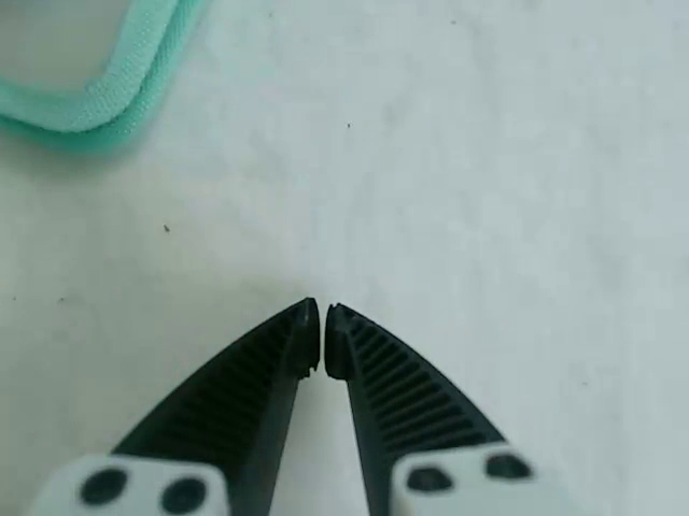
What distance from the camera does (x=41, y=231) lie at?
157mm

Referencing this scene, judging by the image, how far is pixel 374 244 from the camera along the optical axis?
162mm

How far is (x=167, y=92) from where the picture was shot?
0.17m

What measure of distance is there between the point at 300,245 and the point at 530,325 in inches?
3.17

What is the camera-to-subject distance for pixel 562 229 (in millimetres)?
166

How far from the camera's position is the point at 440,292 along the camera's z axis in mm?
161

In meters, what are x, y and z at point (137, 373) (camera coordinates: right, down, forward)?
(-0.068, 0.036, 0.152)

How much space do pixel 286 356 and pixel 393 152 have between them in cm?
8.5

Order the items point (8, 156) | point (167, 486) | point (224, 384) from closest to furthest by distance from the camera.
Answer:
point (167, 486)
point (224, 384)
point (8, 156)

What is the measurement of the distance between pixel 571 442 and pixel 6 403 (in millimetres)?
175

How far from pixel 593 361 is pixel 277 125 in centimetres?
13.2

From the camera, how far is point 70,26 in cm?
16.2

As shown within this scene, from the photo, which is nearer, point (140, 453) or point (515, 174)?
point (140, 453)

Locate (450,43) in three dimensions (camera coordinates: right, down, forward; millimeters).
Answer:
(33, -76, 171)

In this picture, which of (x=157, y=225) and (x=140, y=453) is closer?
(x=140, y=453)

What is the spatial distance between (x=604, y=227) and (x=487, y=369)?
64mm

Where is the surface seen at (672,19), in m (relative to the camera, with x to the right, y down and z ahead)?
(0.114, -0.086, 0.174)

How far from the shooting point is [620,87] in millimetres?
172

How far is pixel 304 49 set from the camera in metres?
0.17

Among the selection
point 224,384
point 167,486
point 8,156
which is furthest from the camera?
point 8,156

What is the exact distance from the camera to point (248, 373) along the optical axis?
0.348ft

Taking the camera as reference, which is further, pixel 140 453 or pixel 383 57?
pixel 383 57
